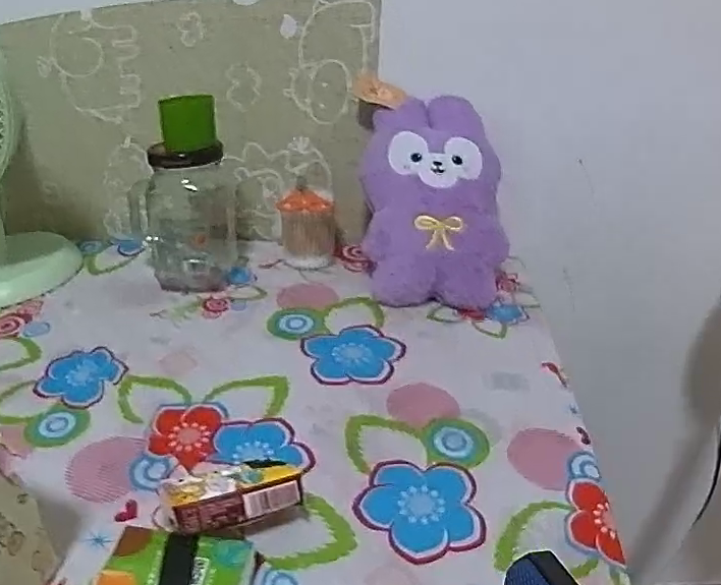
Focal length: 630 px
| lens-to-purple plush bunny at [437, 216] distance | 57.4 cm |
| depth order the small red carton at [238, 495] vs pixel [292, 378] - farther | pixel [292, 378] |
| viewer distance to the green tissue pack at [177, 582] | 27.5 cm |
